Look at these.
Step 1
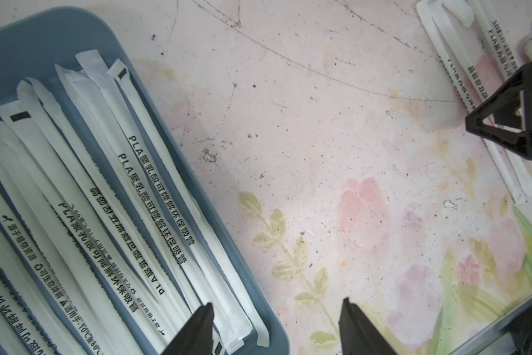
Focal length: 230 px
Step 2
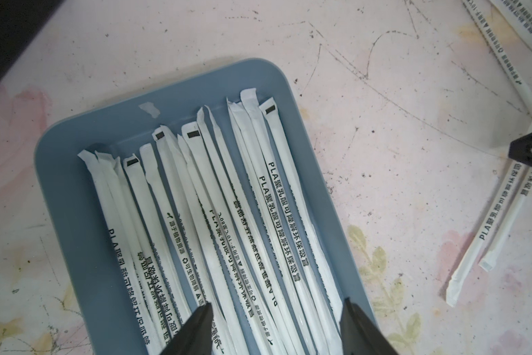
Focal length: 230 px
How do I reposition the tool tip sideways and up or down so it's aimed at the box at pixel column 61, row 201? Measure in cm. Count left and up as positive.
[15.4, 0.8]
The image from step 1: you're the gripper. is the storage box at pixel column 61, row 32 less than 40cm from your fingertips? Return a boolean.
True
